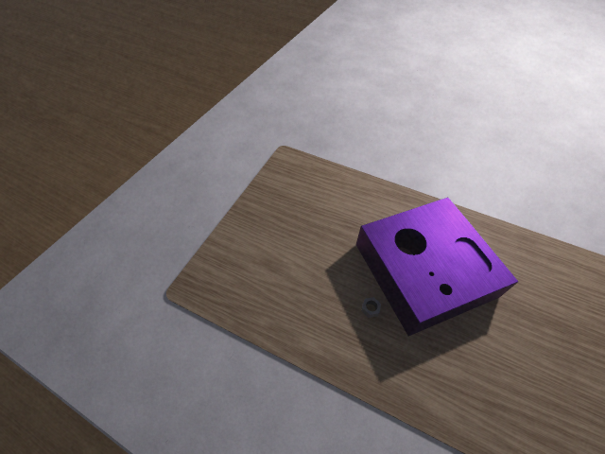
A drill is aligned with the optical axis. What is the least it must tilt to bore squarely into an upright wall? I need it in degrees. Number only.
55
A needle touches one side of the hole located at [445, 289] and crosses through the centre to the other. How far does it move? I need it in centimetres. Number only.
1.1
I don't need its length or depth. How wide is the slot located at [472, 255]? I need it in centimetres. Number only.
2.2
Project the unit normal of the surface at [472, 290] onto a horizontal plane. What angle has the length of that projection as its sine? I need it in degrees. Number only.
0
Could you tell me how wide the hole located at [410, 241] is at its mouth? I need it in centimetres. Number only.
3.1
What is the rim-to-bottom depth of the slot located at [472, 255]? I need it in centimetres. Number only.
0.3
